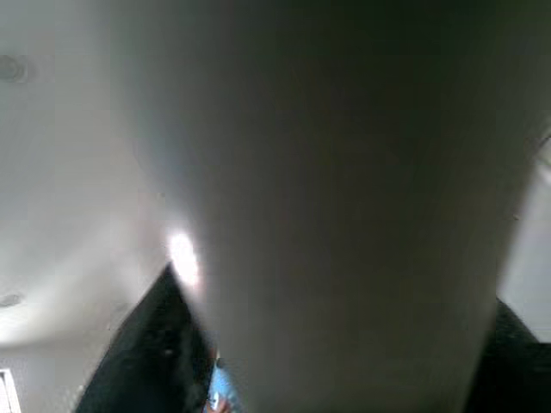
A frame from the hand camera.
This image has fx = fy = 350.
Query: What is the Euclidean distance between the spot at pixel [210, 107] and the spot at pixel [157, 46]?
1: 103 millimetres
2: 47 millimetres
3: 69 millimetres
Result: 2
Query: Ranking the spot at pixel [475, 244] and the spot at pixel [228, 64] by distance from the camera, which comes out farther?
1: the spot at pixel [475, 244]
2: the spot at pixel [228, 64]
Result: 1
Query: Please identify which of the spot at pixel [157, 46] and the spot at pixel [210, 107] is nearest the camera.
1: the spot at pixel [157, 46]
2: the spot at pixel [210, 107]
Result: 2
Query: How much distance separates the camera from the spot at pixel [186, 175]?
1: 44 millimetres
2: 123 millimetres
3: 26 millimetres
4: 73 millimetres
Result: 4
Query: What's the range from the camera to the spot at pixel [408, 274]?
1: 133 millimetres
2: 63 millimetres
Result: 2
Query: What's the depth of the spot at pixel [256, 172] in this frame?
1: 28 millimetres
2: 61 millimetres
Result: 2
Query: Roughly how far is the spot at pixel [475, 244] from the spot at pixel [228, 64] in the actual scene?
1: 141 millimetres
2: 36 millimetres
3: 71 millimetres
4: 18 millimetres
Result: 3
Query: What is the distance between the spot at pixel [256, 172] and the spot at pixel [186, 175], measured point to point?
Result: 20 millimetres
